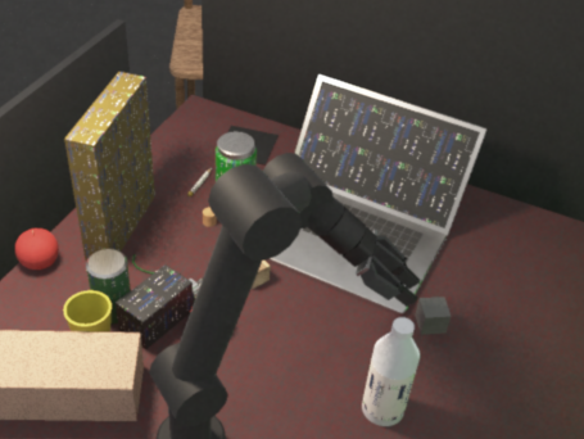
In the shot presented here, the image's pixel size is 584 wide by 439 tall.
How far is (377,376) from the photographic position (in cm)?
116.2

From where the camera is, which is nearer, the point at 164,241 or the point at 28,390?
the point at 28,390

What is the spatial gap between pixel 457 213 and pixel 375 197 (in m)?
0.17

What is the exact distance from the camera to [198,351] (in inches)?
39.32

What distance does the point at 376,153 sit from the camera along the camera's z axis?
1.58 metres

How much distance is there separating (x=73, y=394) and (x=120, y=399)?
0.07 meters

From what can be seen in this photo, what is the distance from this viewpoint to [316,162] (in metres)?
1.62

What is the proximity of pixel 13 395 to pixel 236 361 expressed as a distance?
353 millimetres

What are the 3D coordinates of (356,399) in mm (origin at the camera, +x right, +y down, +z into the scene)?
(102, 288, 1262)

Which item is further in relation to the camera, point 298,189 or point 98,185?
point 98,185

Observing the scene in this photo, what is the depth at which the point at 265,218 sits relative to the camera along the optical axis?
872 mm

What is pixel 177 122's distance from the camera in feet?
5.84

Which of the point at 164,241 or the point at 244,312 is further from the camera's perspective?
the point at 164,241

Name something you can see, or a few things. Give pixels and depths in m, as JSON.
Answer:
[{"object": "box", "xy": [155, 306], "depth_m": 1.284}, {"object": "bottle", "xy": [390, 375], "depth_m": 1.143}]

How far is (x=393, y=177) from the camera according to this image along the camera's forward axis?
156.9cm

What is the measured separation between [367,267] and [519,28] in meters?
0.63

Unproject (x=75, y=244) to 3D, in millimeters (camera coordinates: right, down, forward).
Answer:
(-405, 47, 1478)

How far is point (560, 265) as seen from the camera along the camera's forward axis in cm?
151.9
